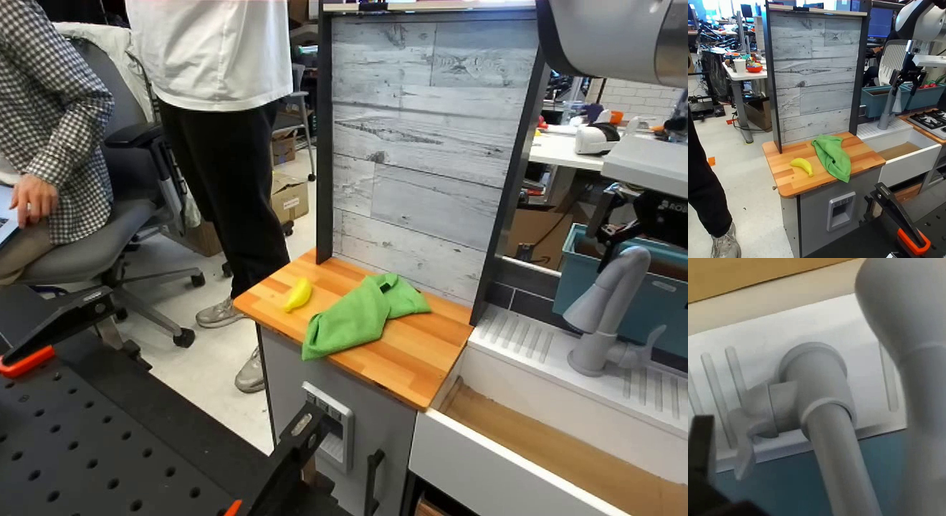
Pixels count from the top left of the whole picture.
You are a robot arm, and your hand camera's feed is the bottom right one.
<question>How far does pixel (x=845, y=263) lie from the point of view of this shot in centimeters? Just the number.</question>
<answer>42.4</answer>
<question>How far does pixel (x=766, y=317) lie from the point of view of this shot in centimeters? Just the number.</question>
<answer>33.2</answer>
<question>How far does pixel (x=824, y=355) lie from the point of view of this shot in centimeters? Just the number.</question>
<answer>33.6</answer>
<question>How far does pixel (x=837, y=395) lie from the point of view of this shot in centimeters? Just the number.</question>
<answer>29.0</answer>
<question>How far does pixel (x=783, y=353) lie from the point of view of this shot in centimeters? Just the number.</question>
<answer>34.5</answer>
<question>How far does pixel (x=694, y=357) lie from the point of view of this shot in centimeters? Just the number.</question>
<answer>33.5</answer>
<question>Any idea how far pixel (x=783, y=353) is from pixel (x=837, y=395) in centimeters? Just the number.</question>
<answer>7.2</answer>
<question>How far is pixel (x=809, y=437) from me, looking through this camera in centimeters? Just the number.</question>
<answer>27.6</answer>
